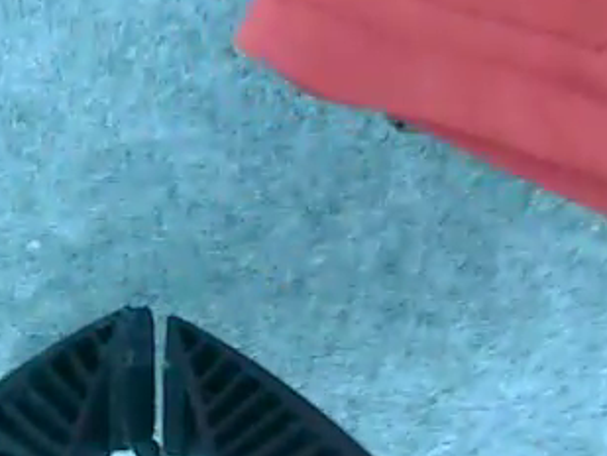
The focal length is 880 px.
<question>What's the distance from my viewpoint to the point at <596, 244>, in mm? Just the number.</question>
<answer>226</answer>
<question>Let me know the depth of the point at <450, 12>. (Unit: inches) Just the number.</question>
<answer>5.1</answer>
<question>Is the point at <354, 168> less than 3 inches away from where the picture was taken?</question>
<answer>No</answer>
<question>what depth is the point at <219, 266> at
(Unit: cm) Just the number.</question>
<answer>22.2</answer>
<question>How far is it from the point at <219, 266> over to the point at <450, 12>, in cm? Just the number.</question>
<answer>11.0</answer>
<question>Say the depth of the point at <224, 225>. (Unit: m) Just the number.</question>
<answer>0.217</answer>
